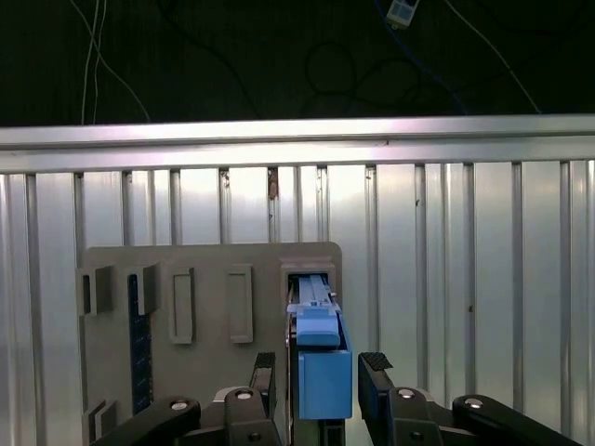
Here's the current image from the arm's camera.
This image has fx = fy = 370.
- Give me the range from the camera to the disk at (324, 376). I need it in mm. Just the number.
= 142
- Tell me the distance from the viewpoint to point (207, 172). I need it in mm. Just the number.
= 301
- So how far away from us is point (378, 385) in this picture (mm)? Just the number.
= 128
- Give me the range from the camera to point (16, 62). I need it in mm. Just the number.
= 1144
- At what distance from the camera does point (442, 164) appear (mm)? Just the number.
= 302
